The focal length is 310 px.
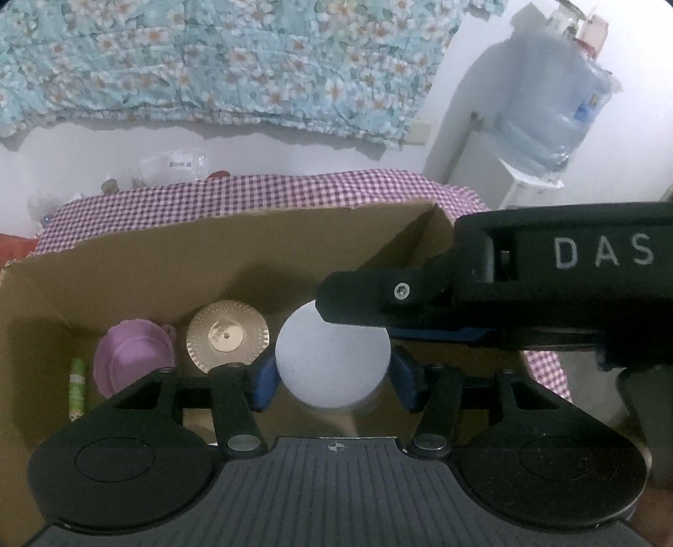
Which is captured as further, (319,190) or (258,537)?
(319,190)

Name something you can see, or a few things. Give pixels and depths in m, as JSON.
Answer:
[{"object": "open cardboard box", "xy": [235, 261], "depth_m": 0.192}, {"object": "white round disc", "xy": [332, 357], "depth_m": 0.118}, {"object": "gold fluted disc", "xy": [227, 337], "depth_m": 0.190}, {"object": "small green tube", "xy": [78, 389], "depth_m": 0.171}, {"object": "lilac plastic cup", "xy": [134, 357], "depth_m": 0.196}, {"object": "floral blue cloth", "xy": [235, 63], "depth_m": 0.544}]

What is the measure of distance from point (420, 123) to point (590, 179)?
38.92 inches

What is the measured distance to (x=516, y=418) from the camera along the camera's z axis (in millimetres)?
63

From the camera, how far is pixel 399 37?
0.56m

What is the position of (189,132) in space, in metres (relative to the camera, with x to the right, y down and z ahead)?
(-0.377, -0.363, 0.678)

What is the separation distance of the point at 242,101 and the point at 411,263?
620mm

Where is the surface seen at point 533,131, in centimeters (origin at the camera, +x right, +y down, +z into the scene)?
(50.2, -37.1, 63.1)

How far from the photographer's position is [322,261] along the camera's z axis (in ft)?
0.71

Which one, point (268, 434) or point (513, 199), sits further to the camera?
point (513, 199)

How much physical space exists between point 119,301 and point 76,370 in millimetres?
76

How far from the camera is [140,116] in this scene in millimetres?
579

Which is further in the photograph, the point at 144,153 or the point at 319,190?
the point at 144,153

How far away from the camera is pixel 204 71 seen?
1.770ft

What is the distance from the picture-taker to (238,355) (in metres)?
0.19

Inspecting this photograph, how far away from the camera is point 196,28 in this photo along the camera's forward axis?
44.8 centimetres

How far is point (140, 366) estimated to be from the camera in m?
0.20

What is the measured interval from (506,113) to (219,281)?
2.811 ft
